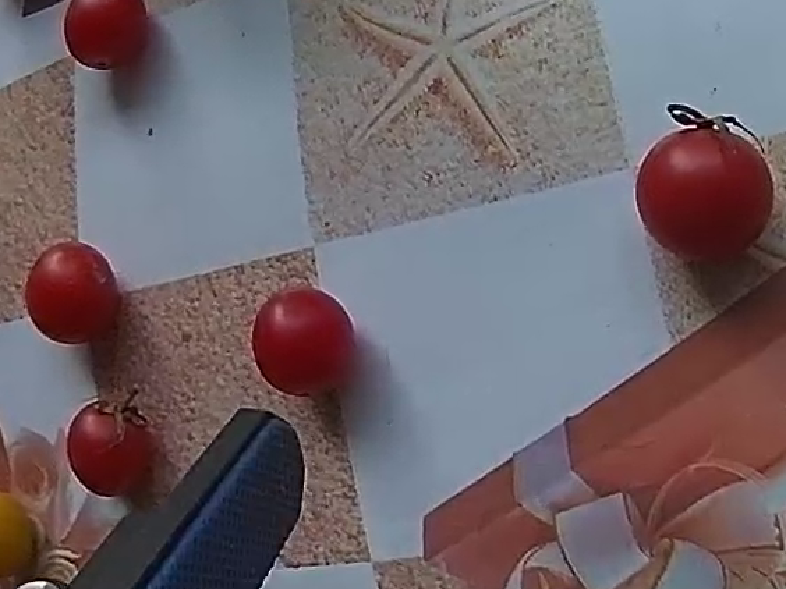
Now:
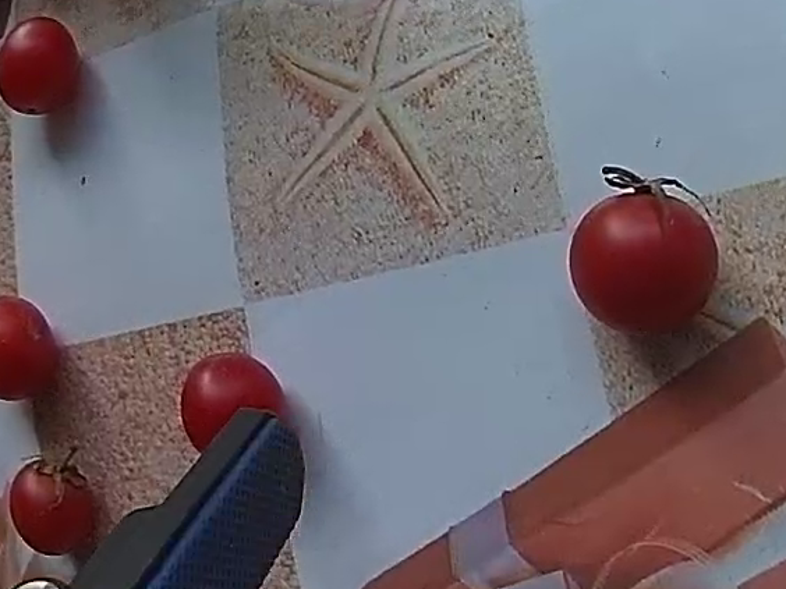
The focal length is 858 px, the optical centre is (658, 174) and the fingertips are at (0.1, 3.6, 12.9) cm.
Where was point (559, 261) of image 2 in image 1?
[625, 193]
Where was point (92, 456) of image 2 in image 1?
[153, 397]
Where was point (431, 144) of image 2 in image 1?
[500, 92]
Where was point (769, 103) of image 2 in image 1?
out of view
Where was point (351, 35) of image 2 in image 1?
out of view
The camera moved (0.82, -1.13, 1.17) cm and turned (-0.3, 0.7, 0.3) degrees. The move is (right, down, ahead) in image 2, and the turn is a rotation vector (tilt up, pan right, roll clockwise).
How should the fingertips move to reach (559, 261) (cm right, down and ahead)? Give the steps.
Match in image 1: (625, 193)
Lens distortion: small
With the camera's turn undone = (625, 193) rotated by (0.3, -0.7, -0.3) degrees = (615, 189)
Shift in y = 189 - 261 = -72 px
Pixels from centre = 189 - 174 = 15 px
Depth = (focal length * move down - pixels from centre * move ahead) / shift = (858 * (-1.13) - 15 * 1.17) / (-72) = (-969.54 - 17.55) / (-72) = -987.09 / (-72) = 13.7 cm
Right of the camera = (x - centre x) * depth / focal length = (559 - 658) * 13.7 / 858 = -1.6 cm
Down from the camera = (y - centre y) * depth / focal length = (261 - 174) * 13.7 / 858 = 1.4 cm
Offset = (right, down, depth) - fingertips = (-1.6, 1.4, 13.7) - (0.1, 3.6, 12.9) = (-1.7, -2.2, 0.8) cm
Between the fingers? no
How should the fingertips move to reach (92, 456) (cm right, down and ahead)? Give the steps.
Match in image 1: (153, 397)
Lens distortion: too large to triangulate
Estimated depth ≈ 14.7 cm
Right of the camera ≈ -12.1 cm
Down from the camera ≈ 6.0 cm
Offset = (right, down, depth) - fingertips = (-12.1, 6.0, 14.7) - (0.1, 3.6, 12.9) = (-12.2, 2.4, 1.8) cm
Between the fingers? no
